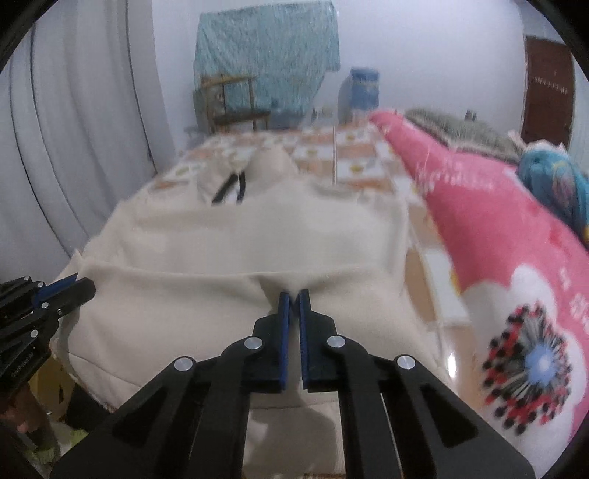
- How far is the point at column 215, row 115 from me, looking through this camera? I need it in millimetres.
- 1687mm.
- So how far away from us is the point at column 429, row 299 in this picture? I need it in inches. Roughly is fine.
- 7in.
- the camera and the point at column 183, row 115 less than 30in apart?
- No.
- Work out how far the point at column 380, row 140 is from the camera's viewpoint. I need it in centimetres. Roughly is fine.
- 53cm.
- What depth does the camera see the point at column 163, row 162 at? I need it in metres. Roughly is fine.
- 1.71m.
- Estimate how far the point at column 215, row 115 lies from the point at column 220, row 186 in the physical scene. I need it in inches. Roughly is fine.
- 70in.
